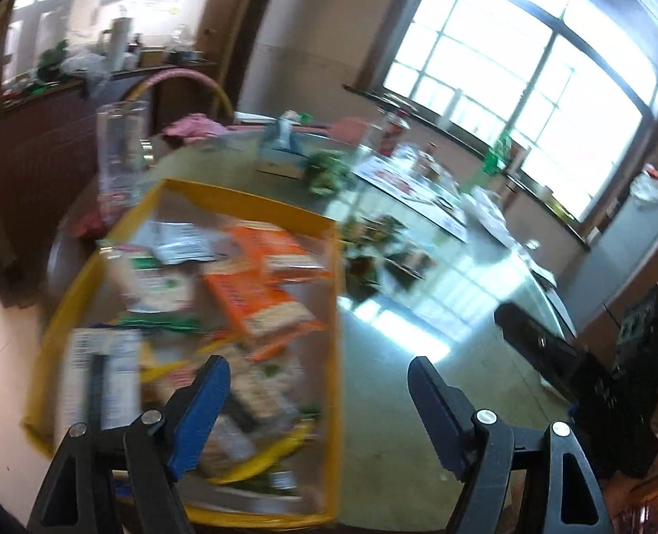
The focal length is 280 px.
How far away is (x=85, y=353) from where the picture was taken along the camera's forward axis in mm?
121

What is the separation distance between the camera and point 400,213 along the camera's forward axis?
54.2 centimetres

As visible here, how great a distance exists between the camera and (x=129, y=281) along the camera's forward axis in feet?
0.569

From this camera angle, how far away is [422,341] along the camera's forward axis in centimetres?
34.0

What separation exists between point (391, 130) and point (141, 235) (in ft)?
2.551

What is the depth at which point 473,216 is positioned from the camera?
72.9 centimetres

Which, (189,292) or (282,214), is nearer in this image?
(189,292)

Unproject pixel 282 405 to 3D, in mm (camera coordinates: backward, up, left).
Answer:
(-169, -90, 30)

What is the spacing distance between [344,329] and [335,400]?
0.136 metres

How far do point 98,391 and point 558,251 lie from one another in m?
2.042

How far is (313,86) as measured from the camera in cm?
148.6

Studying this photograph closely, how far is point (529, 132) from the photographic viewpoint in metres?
1.238

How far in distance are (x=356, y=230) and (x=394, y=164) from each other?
0.496 meters

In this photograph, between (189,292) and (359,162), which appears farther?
(359,162)

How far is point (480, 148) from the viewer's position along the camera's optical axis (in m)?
1.418

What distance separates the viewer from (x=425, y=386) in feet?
0.297

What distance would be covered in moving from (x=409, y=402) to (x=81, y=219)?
45.4 cm

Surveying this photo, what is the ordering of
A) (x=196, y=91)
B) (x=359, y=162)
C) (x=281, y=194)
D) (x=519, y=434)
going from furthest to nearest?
(x=196, y=91) → (x=359, y=162) → (x=281, y=194) → (x=519, y=434)

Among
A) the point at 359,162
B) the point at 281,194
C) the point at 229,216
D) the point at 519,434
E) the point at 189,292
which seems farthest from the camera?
the point at 359,162

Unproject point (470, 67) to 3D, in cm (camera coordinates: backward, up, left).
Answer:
(-122.4, 119.8, -84.4)

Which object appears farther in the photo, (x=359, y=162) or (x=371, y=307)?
(x=359, y=162)

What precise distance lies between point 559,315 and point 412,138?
1.258 metres

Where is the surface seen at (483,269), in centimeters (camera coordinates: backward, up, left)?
(-53.0, -0.2, -32.0)
